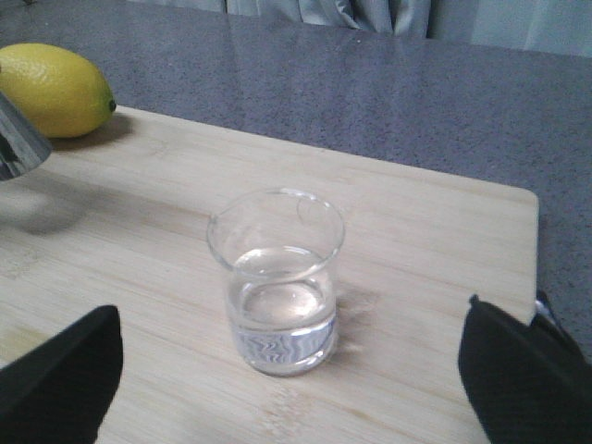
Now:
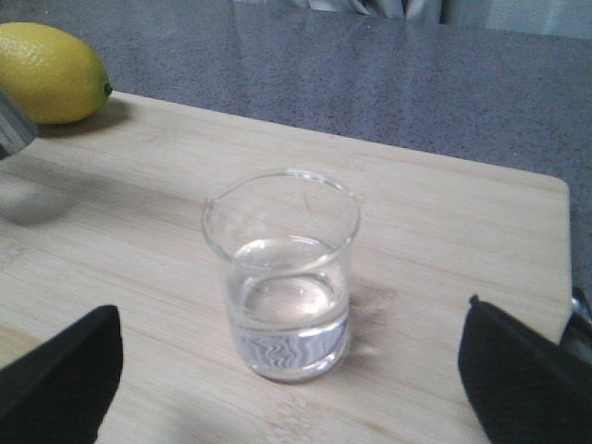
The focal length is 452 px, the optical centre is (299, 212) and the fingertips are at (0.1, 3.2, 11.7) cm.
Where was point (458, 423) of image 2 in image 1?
[433, 410]
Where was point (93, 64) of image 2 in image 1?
[99, 82]
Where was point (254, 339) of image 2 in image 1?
[252, 337]
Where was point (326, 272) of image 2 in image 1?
[316, 278]
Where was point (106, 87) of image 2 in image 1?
[111, 103]
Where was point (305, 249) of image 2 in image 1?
[297, 259]
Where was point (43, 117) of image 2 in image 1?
[52, 131]
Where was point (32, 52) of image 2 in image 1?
[43, 72]
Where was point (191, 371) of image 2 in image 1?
[194, 366]
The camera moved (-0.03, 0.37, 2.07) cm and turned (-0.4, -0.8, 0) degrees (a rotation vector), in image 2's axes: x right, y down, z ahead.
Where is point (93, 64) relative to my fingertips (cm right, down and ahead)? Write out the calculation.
In image 1: (99, 82)
Lens distortion: small
Without the rotation = (99, 82) rotated by (0.4, 0.8, 0) degrees = (106, 79)
Parallax in y = 79 - 64 = 15 px
Pixels from centre = 79 - 212 = -133 px
Depth = (focal length * move down - pixels from centre * move ahead) / parallax = (452 * 0.37 - (-133) * 2.07) / 15 = (167.24 - (-275.31)) / 15 = 442.55 / 15 = 29.5 cm
Right of the camera ~ -13.3 cm
Down from the camera ~ -9.5 cm
Offset = (right, down, depth) - fingertips = (-13.3, -9.5, 29.5) - (0.1, 3.2, 11.7) = (-13.4, -12.7, 17.8) cm
If I closed now, would that point be between the fingertips? no
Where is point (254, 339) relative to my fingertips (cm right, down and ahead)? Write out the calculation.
In image 1: (252, 337)
Lens distortion: small
Without the rotation = (252, 337) rotated by (0.4, 0.8, 0) degrees = (258, 333)
Parallax in y = 333 - 339 = -6 px, too small to triangulate
Estimated depth ~ 15.9 cm
Right of the camera = (x - centre x) * depth / focal length = (254 - 299) * 15.9 / 452 = -1.6 cm
Down from the camera = (y - centre y) * depth / focal length = (339 - 212) * 15.9 / 452 = 4.5 cm
Offset = (right, down, depth) - fingertips = (-1.6, 4.5, 15.9) - (0.1, 3.2, 11.7) = (-1.7, 1.3, 4.2) cm
If I closed now, would that point be between the fingertips? no
